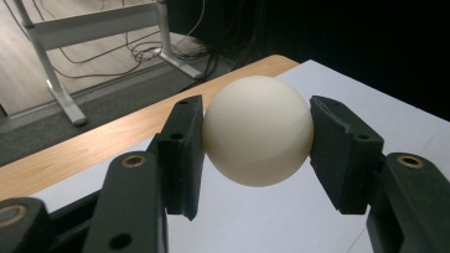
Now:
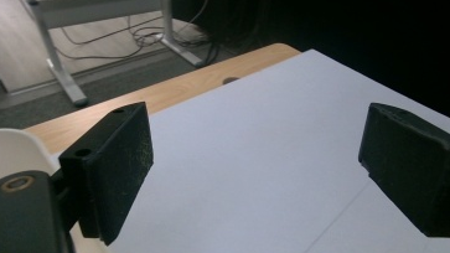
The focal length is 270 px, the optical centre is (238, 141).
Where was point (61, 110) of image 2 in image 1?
[61, 131]
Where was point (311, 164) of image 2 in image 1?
[314, 189]
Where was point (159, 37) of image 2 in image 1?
[157, 52]
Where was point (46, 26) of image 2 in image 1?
[44, 48]
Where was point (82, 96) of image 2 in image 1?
[81, 115]
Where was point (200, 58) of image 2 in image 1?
[199, 71]
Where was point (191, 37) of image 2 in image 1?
[189, 50]
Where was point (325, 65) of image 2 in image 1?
[324, 75]
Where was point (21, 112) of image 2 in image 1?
[21, 135]
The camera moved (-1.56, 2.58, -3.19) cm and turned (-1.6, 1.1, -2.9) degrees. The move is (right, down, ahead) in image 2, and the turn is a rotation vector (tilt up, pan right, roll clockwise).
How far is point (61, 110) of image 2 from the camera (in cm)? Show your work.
In image 1: (61, 131)
Lens distortion: small
With the camera's turn undone = (61, 131) rotated by (1.6, -1.1, 2.9) degrees = (54, 114)
Disparity in x = 54 - 61 = -7 px, too small to triangulate
Estimated depth ≈ 144.2 cm
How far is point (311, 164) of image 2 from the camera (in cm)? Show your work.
In image 1: (314, 189)
Lens distortion: small
With the camera's turn undone = (314, 189) rotated by (1.6, -1.1, 2.9) degrees = (306, 185)
Disparity in y = 185 - 164 = 21 px
Pixels from centre = 185 - 141 = 44 px
Depth = (focal length * move down - pixels from centre * move ahead) / disparity = (270 * 2.58 - 44 * (-3.19)) / 21 = (696.6 - (-140.36)) / 21 = 836.96 / 21 = 39.9 cm
